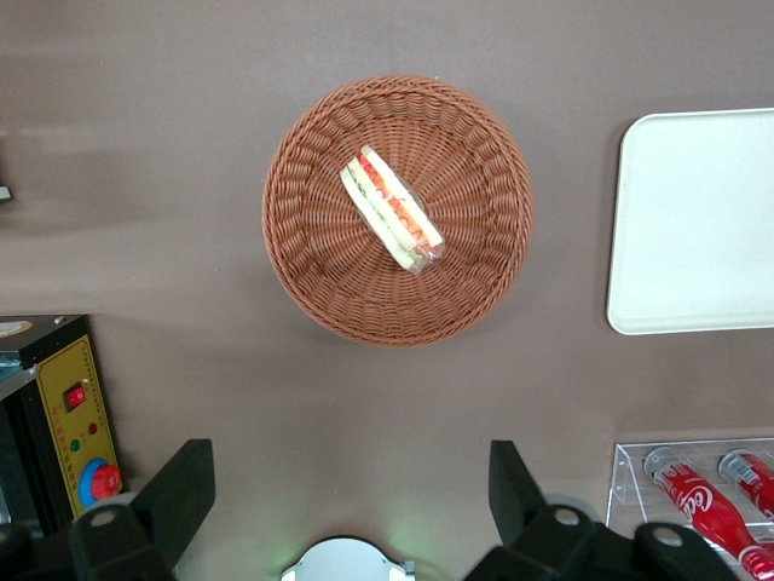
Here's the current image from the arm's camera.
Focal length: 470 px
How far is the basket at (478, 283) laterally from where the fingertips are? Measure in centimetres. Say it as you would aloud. Twelve centimetres right.
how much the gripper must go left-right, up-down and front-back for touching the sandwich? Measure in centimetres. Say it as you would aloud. One centimetre right / nine centimetres up / thirty-two centimetres forward.
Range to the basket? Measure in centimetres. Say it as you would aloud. Fifty-six centimetres.
